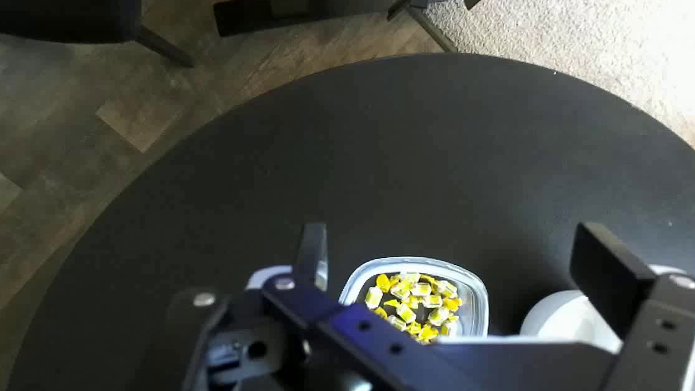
### Tell me the distance between the camera and the surface at (364, 336).
Roughly 8.8 centimeters

### Could you work out the distance between the surface at (561, 22) and the surface at (364, 336)?
Roughly 139.5 centimeters

### What's the distance to the surface at (124, 86) from the camera position?
Roughly 127.5 centimeters

### In this picture, how far from the camera is the surface at (561, 22)?
Roughly 124.7 centimeters

### The surface at (311, 292) — depth?
Roughly 11.3 centimeters

### Seen from the camera, which is farther off, the surface at (93, 67) or the surface at (230, 192)?
The surface at (93, 67)

